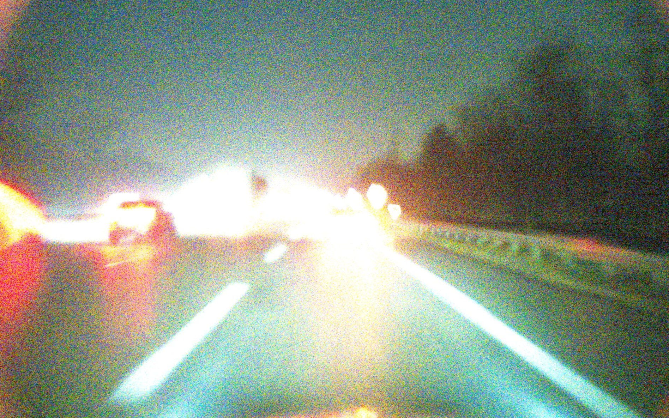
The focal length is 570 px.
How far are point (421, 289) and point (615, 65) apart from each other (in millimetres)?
8883

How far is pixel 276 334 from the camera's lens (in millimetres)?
6936

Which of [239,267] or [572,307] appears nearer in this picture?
[572,307]

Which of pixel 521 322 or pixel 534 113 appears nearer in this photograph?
pixel 521 322

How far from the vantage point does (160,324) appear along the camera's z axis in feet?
23.8

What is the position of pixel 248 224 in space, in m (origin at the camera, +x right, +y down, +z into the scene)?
(-6.46, 1.10, 42.85)

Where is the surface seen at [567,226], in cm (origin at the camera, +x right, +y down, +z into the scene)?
(914, 66, 2225)

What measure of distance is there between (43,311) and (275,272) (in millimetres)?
5728

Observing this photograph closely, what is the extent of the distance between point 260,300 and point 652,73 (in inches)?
481

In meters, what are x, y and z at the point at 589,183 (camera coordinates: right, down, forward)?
(8.80, -0.84, 19.52)

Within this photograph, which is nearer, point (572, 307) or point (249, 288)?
point (572, 307)

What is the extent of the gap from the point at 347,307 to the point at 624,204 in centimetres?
1300

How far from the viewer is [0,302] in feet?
29.1

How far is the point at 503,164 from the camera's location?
29384 mm

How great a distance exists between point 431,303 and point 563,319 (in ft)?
6.79

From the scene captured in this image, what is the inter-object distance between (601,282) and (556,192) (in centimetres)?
1052

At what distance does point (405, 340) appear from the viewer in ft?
21.5

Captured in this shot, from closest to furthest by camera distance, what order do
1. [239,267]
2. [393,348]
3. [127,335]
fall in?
[393,348] → [127,335] → [239,267]

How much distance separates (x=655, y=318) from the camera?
28.5 feet

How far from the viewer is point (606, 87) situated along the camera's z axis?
53.6ft

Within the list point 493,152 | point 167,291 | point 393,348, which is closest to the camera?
point 393,348

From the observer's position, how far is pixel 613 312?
8587mm

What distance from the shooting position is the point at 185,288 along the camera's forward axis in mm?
10470
